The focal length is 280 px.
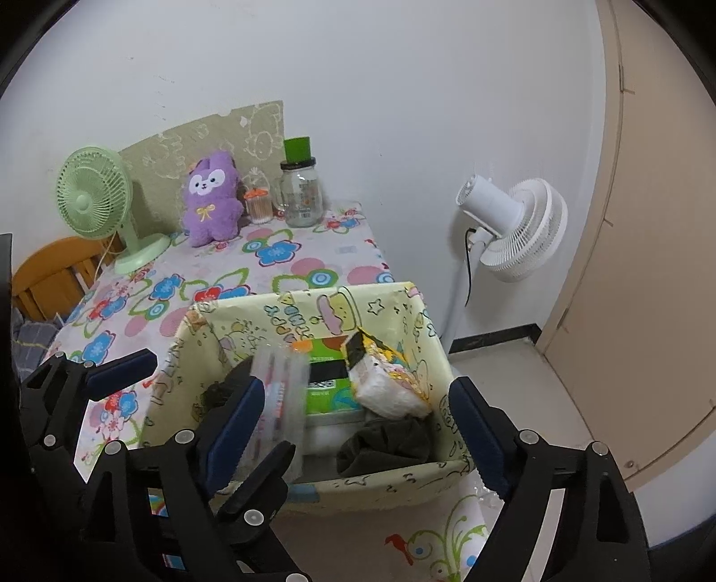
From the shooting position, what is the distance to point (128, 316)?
35.6 centimetres

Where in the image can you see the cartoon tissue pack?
(390, 380)

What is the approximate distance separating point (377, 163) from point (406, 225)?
0.197 metres

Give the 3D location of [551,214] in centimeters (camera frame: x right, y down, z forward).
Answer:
(41.8, -19.6, 45.4)

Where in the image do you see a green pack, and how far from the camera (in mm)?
(324, 380), 196 mm

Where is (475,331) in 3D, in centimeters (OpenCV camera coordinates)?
(50.7, 10.6, 108.9)

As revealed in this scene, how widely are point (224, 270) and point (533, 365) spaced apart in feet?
4.260

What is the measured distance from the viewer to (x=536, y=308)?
1062 mm

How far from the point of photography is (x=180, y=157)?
1.664 ft

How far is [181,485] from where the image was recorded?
0.164ft

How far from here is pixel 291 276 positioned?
0.410 metres

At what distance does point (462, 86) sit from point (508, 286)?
73.5 cm

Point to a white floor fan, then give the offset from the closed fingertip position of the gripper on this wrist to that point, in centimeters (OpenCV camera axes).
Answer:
(514, 233), offset (36.7, -20.7, 41.7)

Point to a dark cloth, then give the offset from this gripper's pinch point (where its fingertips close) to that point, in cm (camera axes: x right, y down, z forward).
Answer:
(385, 442), offset (1.6, 4.2, 1.7)

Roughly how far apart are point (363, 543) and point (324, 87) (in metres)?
0.752

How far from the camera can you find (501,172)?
65.3 centimetres

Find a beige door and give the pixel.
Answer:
[649, 269]

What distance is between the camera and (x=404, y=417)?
0.157 metres

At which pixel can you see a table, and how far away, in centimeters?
(277,255), 46.5 centimeters

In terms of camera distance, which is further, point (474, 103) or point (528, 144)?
point (528, 144)

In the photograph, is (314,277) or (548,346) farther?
(548,346)

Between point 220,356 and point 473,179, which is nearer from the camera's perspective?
point 220,356

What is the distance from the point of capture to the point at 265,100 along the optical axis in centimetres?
47.3
